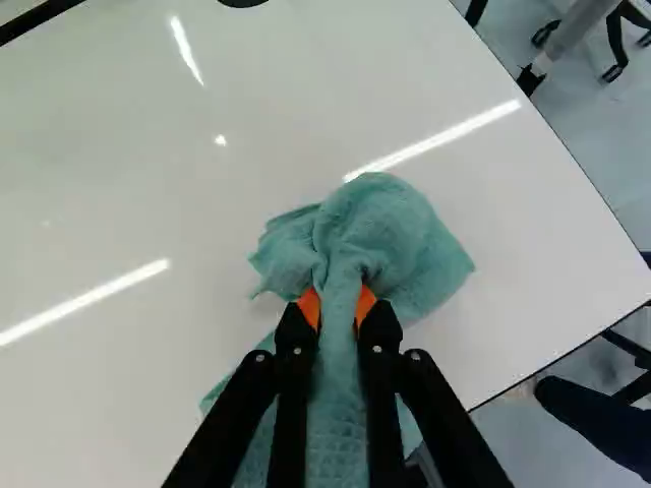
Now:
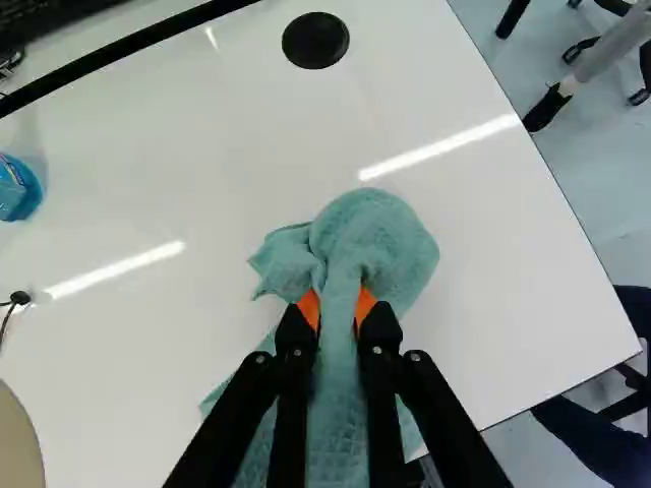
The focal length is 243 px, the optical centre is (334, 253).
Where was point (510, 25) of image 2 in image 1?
[477, 12]
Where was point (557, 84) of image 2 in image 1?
[530, 65]
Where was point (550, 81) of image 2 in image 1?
[522, 63]
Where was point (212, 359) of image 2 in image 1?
[122, 341]
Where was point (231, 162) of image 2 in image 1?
[149, 108]
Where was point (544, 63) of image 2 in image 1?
[515, 47]
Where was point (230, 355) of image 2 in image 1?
[144, 334]
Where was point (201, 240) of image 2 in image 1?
[112, 198]
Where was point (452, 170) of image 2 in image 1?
[409, 97]
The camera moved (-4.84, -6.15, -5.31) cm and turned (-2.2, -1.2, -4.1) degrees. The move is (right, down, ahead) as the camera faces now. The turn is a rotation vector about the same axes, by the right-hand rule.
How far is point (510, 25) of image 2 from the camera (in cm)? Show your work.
In image 1: (477, 12)
Lens distortion: too large to triangulate
Depth by eye ≈ 116.8 cm
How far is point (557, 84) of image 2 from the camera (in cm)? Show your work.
In image 1: (530, 65)
Lens distortion: too large to triangulate
Depth by eye ≈ 105.0 cm
